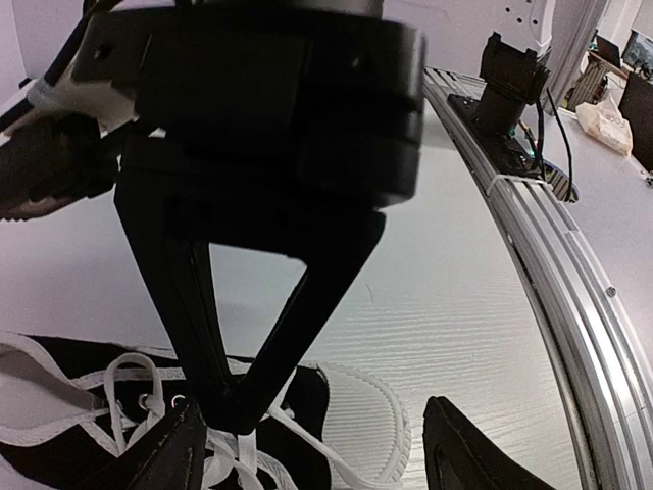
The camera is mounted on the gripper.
The side offset from the fingertips to the shoe works out to 0.118 m to the left.
The gripper's remaining advance to be level with the shoe is 0.024 m.
Seen from the wrist camera, the shoe sits off the gripper axis vertically, at 0.043 m down.
